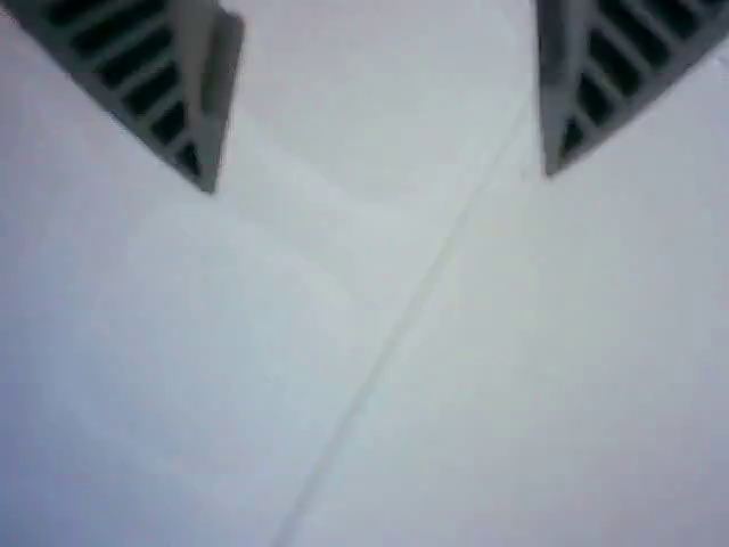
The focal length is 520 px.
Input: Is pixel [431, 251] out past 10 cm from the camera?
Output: Yes
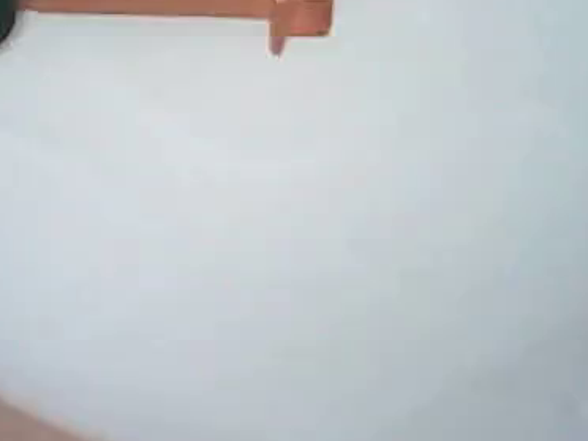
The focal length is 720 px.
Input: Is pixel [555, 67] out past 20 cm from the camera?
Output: No
